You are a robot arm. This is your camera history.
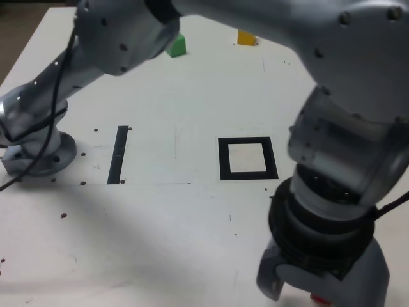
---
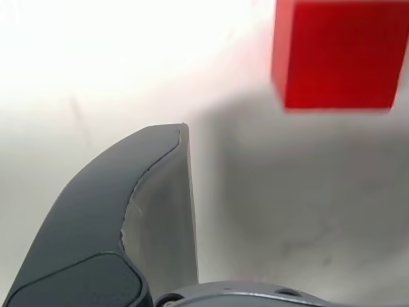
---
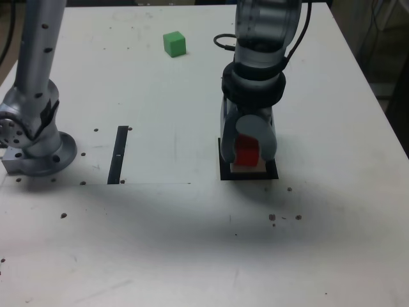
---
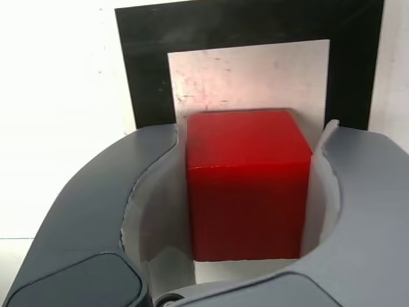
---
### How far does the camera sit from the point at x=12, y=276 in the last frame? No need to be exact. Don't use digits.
Twenty-two centimetres.

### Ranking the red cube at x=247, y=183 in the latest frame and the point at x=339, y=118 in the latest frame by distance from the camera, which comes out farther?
The point at x=339, y=118 in the latest frame.

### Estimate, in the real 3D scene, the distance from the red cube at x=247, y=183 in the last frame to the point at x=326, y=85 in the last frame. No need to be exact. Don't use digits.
Six centimetres.

